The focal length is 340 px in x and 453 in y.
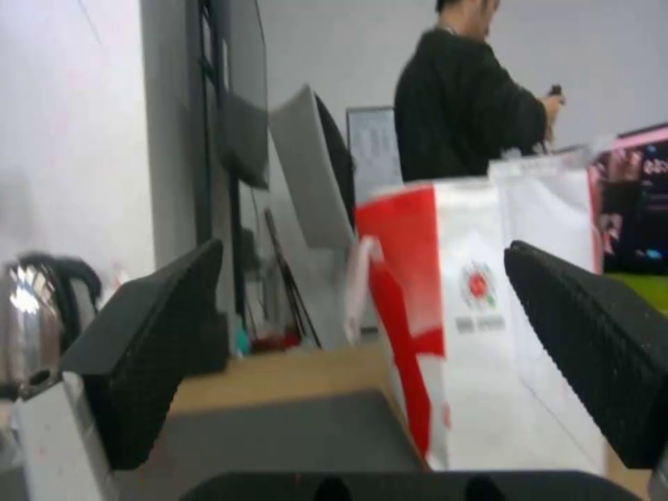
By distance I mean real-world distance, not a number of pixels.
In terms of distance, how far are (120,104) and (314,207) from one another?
1.30 meters

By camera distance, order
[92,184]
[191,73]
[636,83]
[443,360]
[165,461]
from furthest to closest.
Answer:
[636,83] > [191,73] > [92,184] > [165,461] > [443,360]

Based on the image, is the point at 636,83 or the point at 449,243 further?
the point at 636,83

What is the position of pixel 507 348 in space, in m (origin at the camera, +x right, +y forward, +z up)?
(0.207, 0.402, -0.090)

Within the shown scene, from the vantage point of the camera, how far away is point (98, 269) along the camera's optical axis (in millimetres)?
859

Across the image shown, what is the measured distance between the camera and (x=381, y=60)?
133.43 inches

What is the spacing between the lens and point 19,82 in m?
0.81

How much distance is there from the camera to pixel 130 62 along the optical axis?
0.83 meters

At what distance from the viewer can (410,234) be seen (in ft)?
1.41

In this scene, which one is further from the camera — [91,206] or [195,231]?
[195,231]

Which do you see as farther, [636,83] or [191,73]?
[636,83]

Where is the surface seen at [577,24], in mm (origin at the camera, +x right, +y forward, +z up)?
(2346, 3232, 1626)

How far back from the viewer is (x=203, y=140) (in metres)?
0.99

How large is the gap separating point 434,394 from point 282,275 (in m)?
2.76

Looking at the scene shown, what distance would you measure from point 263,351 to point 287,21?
110.66 inches

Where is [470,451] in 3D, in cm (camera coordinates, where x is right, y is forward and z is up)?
(16.2, 40.1, -18.2)

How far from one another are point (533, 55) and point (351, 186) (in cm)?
240.8

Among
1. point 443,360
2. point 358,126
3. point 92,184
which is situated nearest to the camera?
point 443,360

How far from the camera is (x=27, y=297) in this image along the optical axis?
718 mm

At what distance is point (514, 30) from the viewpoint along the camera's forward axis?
3.23 m

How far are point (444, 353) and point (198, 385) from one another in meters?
0.57

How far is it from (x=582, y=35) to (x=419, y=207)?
3.93m

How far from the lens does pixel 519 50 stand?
3232 millimetres
